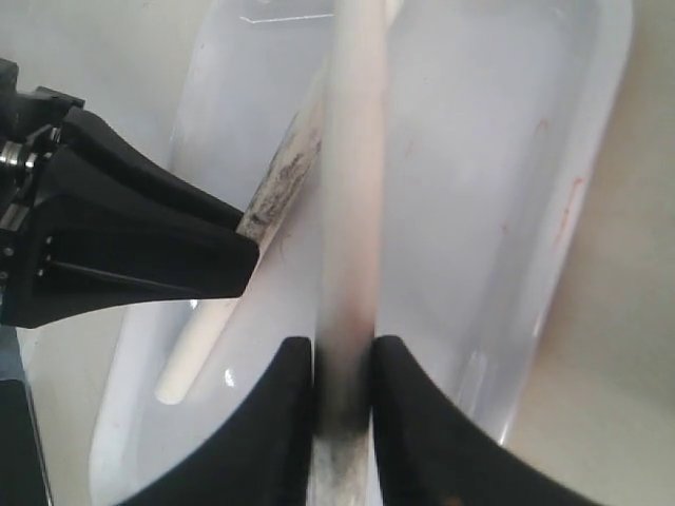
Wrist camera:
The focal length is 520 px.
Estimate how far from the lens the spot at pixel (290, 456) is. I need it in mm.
It's roughly 77 mm from the lens.
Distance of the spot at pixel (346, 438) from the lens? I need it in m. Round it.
Looks like 0.11 m.
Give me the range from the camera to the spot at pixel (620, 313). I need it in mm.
Around 122 mm.
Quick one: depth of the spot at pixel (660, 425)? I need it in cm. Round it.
That's 11 cm.
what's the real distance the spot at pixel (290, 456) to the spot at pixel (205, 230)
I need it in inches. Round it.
That's roughly 4 in.
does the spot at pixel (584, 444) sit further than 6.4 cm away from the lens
yes
